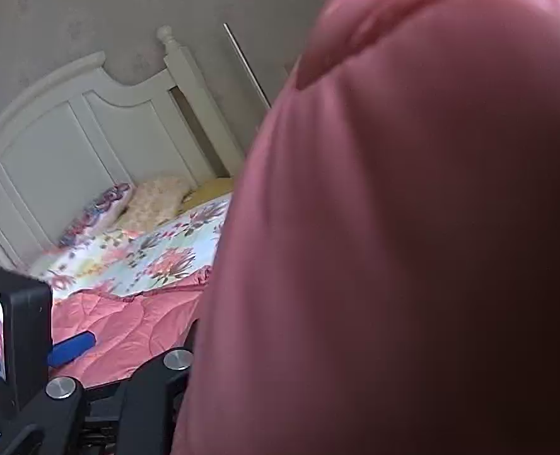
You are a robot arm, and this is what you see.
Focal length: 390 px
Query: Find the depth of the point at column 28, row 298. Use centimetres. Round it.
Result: 16 centimetres.
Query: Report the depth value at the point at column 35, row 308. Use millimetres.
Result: 160 millimetres.
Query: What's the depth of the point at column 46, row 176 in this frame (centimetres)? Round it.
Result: 146 centimetres.
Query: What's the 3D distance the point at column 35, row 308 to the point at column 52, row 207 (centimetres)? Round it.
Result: 165 centimetres.
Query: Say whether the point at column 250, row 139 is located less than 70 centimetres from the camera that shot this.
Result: No.
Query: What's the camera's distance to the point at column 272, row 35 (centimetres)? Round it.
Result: 116 centimetres.
